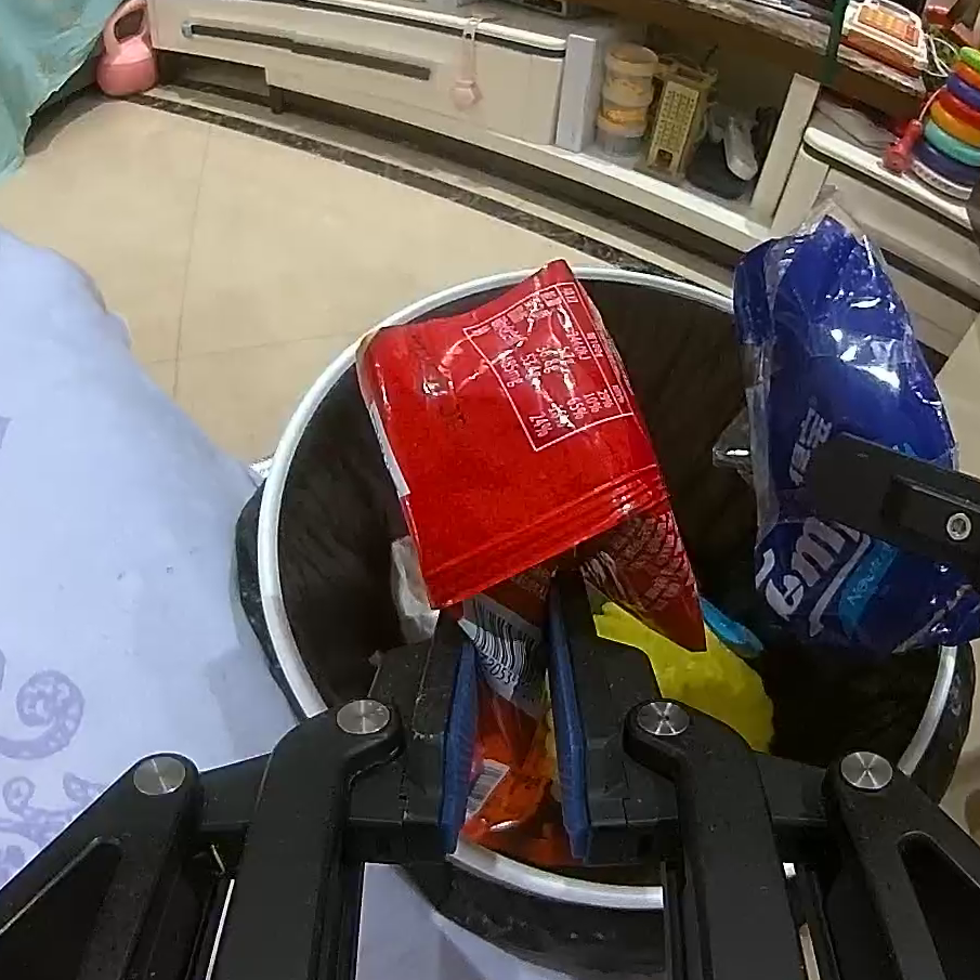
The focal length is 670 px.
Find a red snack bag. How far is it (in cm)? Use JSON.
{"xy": [518, 447], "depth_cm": 9.5}
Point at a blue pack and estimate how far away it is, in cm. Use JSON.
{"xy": [847, 417], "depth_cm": 10.8}
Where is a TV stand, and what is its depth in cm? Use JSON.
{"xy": [431, 36], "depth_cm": 102.4}
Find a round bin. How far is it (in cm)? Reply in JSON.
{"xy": [312, 426], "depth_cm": 17.8}
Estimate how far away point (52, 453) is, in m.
0.186
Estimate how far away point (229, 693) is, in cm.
14.4
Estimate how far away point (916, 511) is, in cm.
9.2
